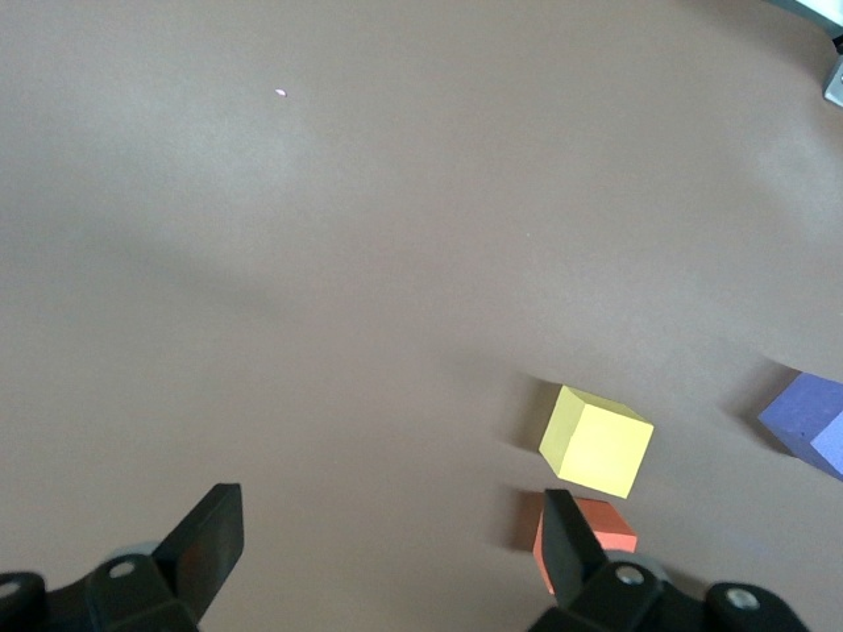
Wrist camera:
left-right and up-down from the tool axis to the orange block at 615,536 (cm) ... 16 right; 13 down
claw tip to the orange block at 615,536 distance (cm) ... 32
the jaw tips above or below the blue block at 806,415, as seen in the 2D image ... below
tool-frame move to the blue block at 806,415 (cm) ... 33 right; 4 down; 26 forward
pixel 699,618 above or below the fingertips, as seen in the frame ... below
